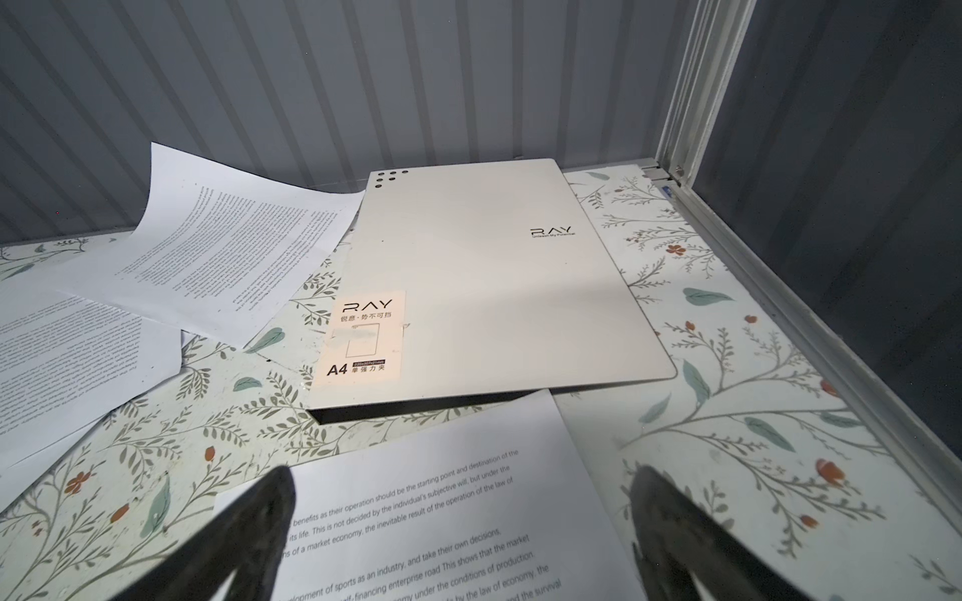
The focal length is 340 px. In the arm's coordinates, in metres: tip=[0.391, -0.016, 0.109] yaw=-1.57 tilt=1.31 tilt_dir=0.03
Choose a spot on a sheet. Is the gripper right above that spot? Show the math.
Sheet: at (232, 236)
Spot straight below the gripper: (480, 570)
Error right in the picture ≈ -0.279 m
Error up in the picture ≈ 0.303 m
Picture right, in the arm's axes = (cos(yaw), sin(yaw)) = (cos(-1.57), sin(-1.57)) = (0.001, -1.000)
Picture up, in the arm's axes = (-sin(yaw), cos(yaw)) = (1.000, 0.001)
Move = error right * picture right + error up * picture up = -0.279 * (0.001, -1.000) + 0.303 * (1.000, 0.001) = (0.303, 0.279) m
Target = tip + move = (0.391, -0.016) + (0.303, 0.279) = (0.694, 0.263) m
Distance to move = sqrt(0.303^2 + 0.279^2) = 0.412 m
Lined up (within 0.02 m)? 0.412 >= 0.02, so no
